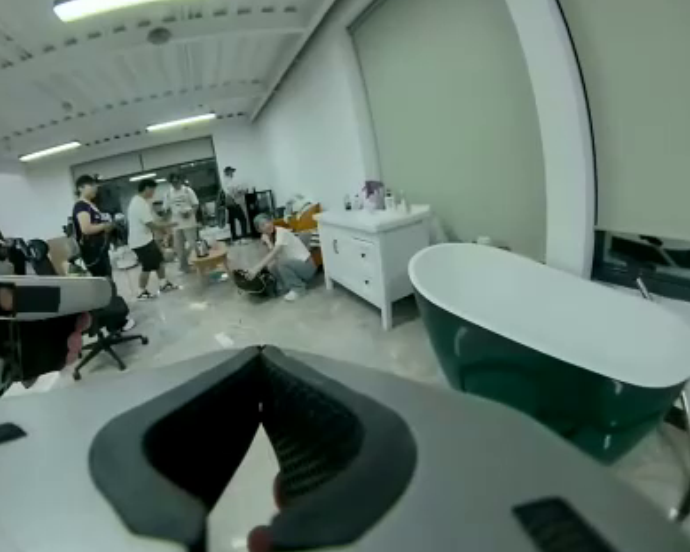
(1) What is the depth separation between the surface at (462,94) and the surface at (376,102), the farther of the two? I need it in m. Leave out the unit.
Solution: 0.65
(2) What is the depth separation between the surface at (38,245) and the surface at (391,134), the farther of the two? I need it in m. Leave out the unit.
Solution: 1.06
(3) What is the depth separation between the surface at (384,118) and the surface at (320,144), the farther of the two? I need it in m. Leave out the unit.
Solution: 0.82
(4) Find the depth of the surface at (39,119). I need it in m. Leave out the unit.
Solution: 1.72
